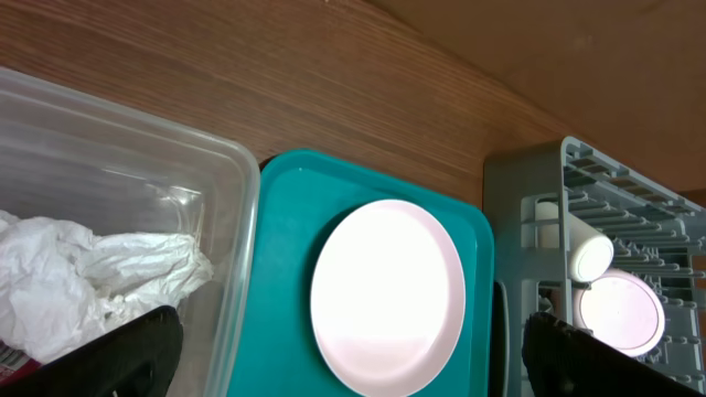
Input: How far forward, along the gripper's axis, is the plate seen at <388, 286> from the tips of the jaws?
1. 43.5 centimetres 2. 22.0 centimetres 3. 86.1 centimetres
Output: 2
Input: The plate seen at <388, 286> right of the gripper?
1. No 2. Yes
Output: 2
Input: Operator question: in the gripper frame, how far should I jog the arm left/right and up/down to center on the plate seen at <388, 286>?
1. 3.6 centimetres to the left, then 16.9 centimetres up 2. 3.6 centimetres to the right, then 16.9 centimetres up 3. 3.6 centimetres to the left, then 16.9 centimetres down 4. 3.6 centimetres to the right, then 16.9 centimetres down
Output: 4
